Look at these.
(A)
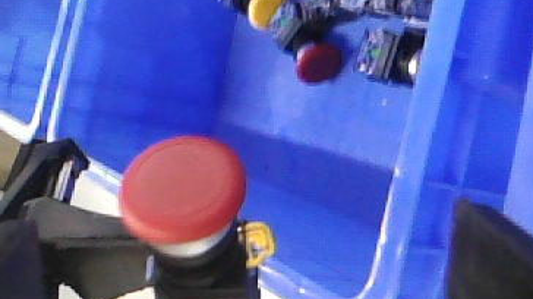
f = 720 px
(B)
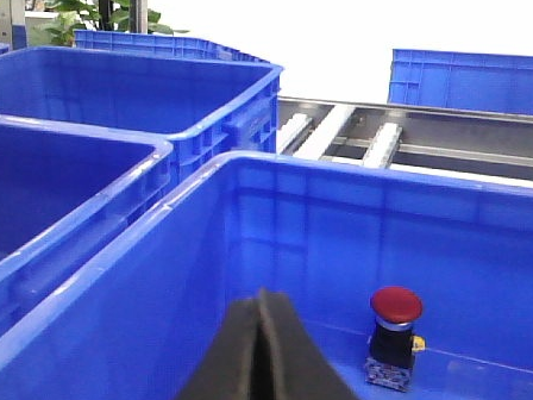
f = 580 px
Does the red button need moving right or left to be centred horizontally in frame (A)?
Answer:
right
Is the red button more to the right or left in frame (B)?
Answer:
right
